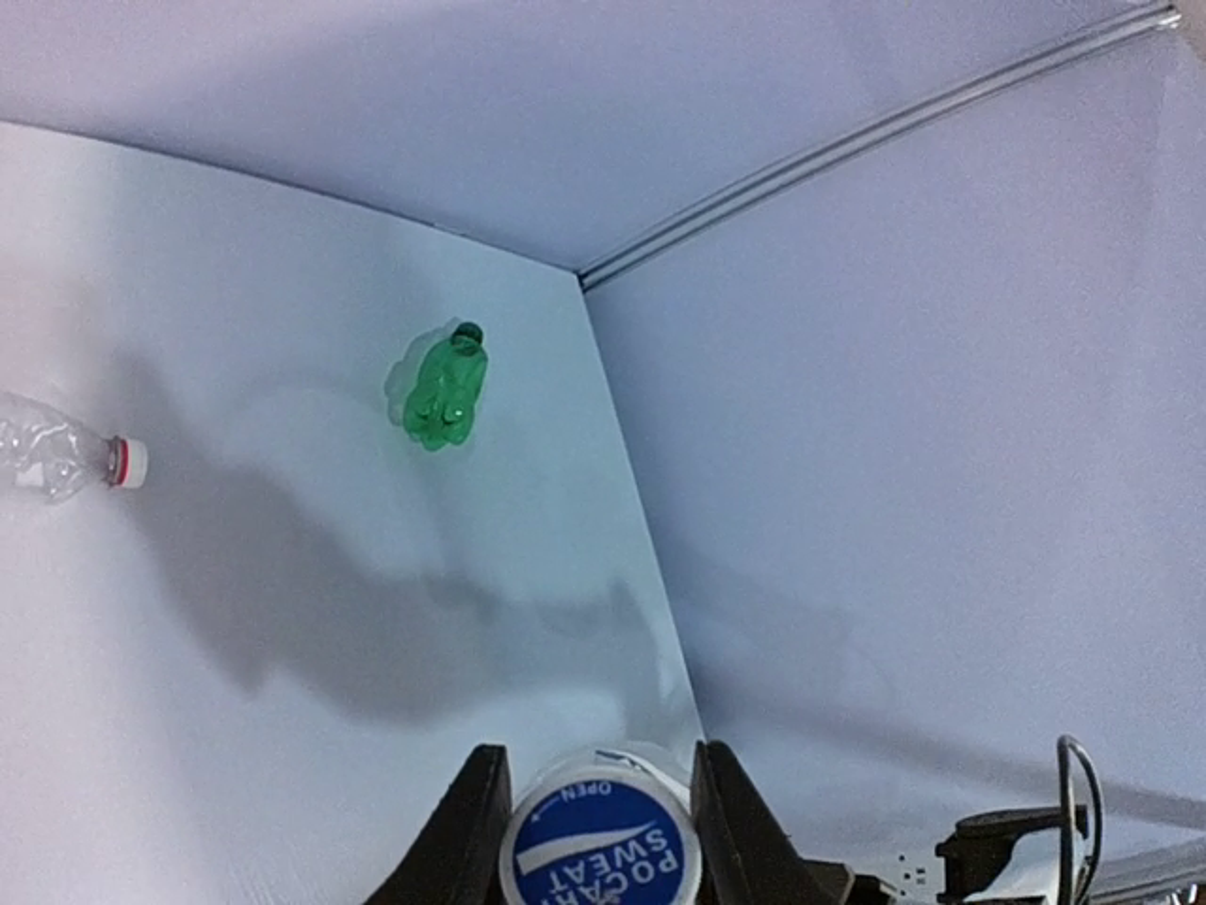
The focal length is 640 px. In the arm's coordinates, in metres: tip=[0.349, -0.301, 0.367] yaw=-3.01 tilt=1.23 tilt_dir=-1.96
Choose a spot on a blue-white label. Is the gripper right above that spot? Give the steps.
Blue-white label: at (600, 843)
Going straight down, the gripper lands at: (600, 775)
Error right in the image ~ -0.009 m
Error up in the image ~ -0.011 m
Image right, in the arm's axes = (cos(yaw), sin(yaw)) = (cos(-3.01), sin(-3.01)) = (-0.991, -0.131)
Image up, in the arm's axes = (-sin(yaw), cos(yaw)) = (0.131, -0.991)
Move = error right * image right + error up * image up = -0.009 * (-0.991, -0.131) + (-0.011) * (0.131, -0.991) = (0.007, 0.012) m
Target = tip + move = (0.349, -0.301) + (0.007, 0.012) = (0.356, -0.289) m
Distance to move = sqrt(0.007**2 + 0.012**2) = 0.014 m
Lined up (within 0.02 m)? 0.014 < 0.02, so yes
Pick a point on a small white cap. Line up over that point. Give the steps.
Small white cap: at (132, 479)
Going straight down, the gripper lands at: (600, 775)
Error right in the image ~ -0.014 m
Error up in the image ~ 0.141 m
Image right, in the arm's axes = (cos(yaw), sin(yaw)) = (cos(-3.01), sin(-3.01)) = (-0.991, -0.131)
Image up, in the arm's axes = (-sin(yaw), cos(yaw)) = (0.131, -0.991)
Move = error right * image right + error up * image up = -0.014 * (-0.991, -0.131) + 0.141 * (0.131, -0.991) = (0.032, -0.138) m
Target = tip + move = (0.349, -0.301) + (0.032, -0.138) = (0.381, -0.439) m
Distance to move = sqrt(0.032**2 + (-0.138)**2) = 0.142 m
Already lined up (within 0.02 m)? 0.142 >= 0.02, so no
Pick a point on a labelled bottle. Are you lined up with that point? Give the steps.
Labelled bottle: at (51, 457)
Going straight down, the gripper lands at: (600, 775)
Error right in the image ~ -0.068 m
Error up in the image ~ 0.134 m
Image right, in the arm's axes = (cos(yaw), sin(yaw)) = (cos(-3.01), sin(-3.01)) = (-0.991, -0.131)
Image up, in the arm's axes = (-sin(yaw), cos(yaw)) = (0.131, -0.991)
Move = error right * image right + error up * image up = -0.068 * (-0.991, -0.131) + 0.134 * (0.131, -0.991) = (0.085, -0.124) m
Target = tip + move = (0.349, -0.301) + (0.085, -0.124) = (0.434, -0.425) m
Distance to move = sqrt(0.085**2 + (-0.124)**2) = 0.150 m
Lined up (within 0.02 m)? 0.150 >= 0.02, so no
